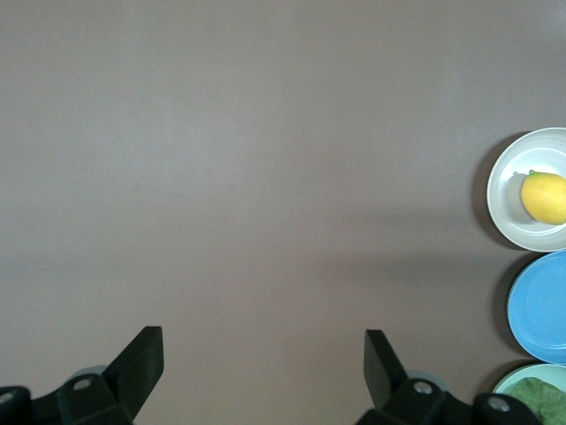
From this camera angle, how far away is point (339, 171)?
0.571 m

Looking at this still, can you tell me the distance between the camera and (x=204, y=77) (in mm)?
559

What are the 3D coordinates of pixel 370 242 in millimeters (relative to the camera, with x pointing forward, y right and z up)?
(582, 143, -44)

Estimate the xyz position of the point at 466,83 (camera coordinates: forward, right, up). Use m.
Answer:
(0.552, 0.293, 0.215)

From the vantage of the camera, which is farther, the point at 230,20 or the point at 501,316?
the point at 501,316

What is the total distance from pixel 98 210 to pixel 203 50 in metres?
0.321

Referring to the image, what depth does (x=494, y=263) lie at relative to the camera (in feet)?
1.909

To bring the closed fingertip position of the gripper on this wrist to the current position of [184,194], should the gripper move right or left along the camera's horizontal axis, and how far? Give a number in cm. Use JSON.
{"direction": "left", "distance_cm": 16.1}

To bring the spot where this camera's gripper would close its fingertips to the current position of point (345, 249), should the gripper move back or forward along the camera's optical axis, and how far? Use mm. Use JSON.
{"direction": "forward", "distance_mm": 420}

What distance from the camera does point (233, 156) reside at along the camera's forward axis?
57.2cm

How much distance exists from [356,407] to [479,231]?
14.89 inches

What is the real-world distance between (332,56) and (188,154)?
11.19 inches

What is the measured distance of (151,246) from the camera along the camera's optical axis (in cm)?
59.0

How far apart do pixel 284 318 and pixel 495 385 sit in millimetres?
393

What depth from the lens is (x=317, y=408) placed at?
0.614 meters

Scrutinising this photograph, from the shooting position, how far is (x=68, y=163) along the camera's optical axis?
57.8cm

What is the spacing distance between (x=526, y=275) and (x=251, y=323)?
0.474 m

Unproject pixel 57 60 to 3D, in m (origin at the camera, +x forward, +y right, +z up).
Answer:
(0.561, -0.376, 0.257)

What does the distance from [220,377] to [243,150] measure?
1.325 feet

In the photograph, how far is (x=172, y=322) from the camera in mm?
603

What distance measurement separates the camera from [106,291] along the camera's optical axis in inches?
23.62

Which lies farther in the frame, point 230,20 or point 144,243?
point 144,243

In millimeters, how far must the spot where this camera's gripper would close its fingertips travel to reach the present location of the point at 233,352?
485

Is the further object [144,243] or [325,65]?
[144,243]

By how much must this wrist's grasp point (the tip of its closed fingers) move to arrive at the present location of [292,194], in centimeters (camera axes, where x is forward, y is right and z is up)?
(41.2, 2.1, 9.9)
